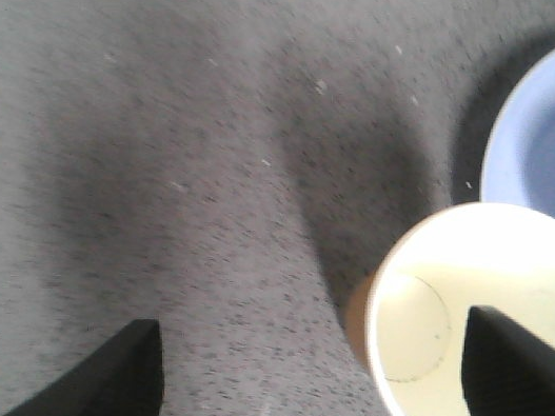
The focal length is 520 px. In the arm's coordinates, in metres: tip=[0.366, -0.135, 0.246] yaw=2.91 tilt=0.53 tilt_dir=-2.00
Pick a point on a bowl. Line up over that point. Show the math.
Bowl: pixel (508, 258)
Where the gripper would land: (268, 311)
Offset right in the picture ≈ 0.091 m
Offset up in the picture ≈ 0.027 m
Picture right, in the arm's axes = (cos(yaw), sin(yaw)) = (cos(2.91), sin(2.91)) = (-0.973, 0.230)
Picture up, in the arm's axes = (-sin(yaw), cos(yaw)) = (-0.230, -0.973)
Move = offset right × picture right + offset up × picture up = 0.091 × (-0.973, 0.230) + 0.027 × (-0.230, -0.973) = (-0.095, -0.005) m
Target = tip + move = (0.366, -0.135) + (-0.095, -0.005) = (0.271, -0.140) m
Length of the move = √((-0.095)² + (-0.005)²) = 0.095 m
Already lined up (within 0.02 m)? 0.095 ≥ 0.02, so no
